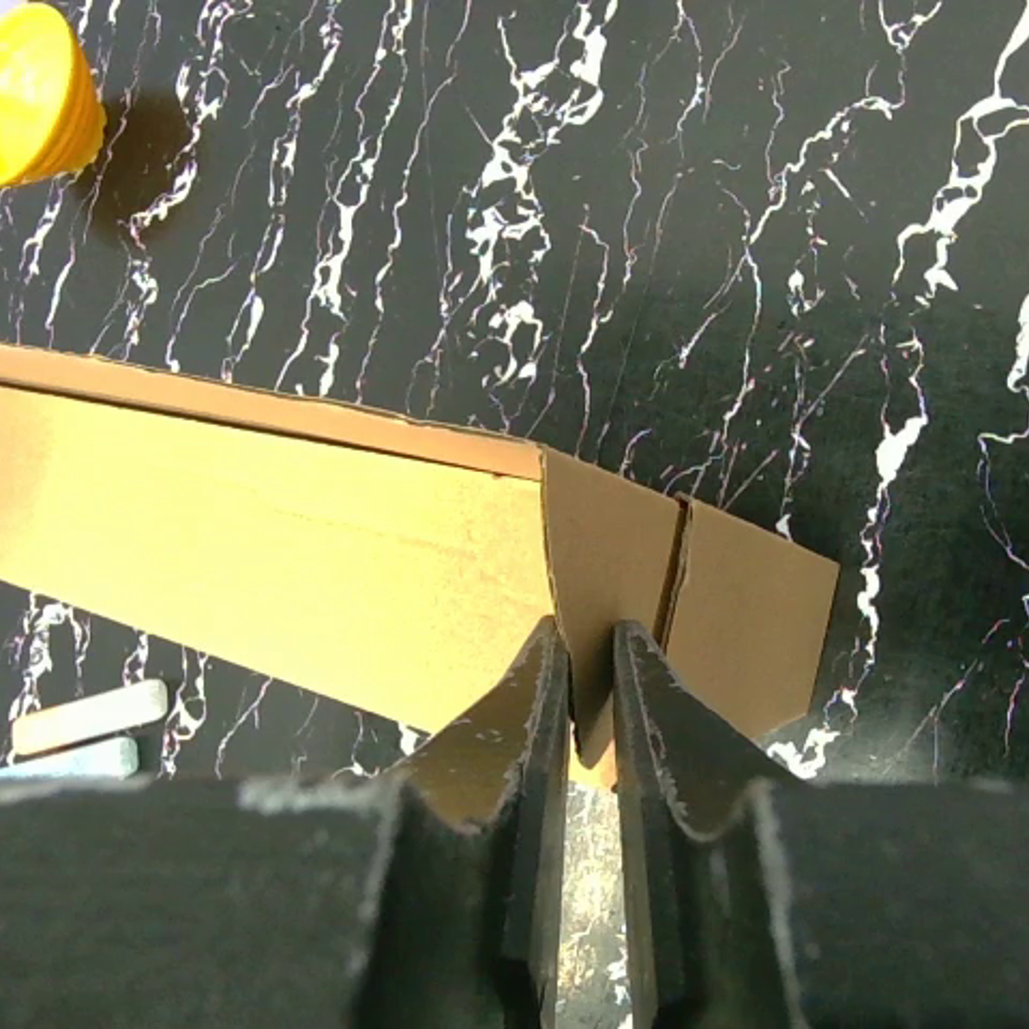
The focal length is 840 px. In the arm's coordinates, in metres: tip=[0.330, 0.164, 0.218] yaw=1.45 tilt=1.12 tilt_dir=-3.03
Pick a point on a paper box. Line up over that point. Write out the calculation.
Paper box: pixel (365, 556)
Where the gripper would land: (590, 632)
Error right in the picture ≈ -0.069 m
Error up in the picture ≈ 0.022 m
Picture right, in the arm's axes = (cos(yaw), sin(yaw)) = (cos(1.45), sin(1.45)) = (0.121, 0.993)
Picture up, in the arm's axes = (-sin(yaw), cos(yaw)) = (-0.993, 0.121)
Move = error right * picture right + error up * picture up = -0.069 * (0.121, 0.993) + 0.022 * (-0.993, 0.121) = (-0.030, -0.066) m
Target = tip + move = (0.330, 0.164) + (-0.030, -0.066) = (0.300, 0.098) m
Distance to move = sqrt((-0.030)^2 + (-0.066)^2) = 0.072 m
Lined up before the move (within 0.02 m)? 0.072 >= 0.02, so no
